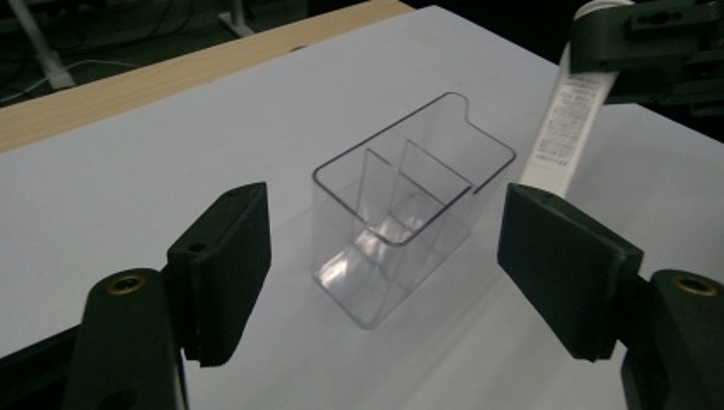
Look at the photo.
camera-to-point x=586, y=125 distance: 16 cm
viewer distance to point x=591, y=161: 39 cm
camera proximity point x=477, y=117 vs point x=210, y=185: Point x=210, y=185
camera-to-point x=683, y=53 distance: 14 cm
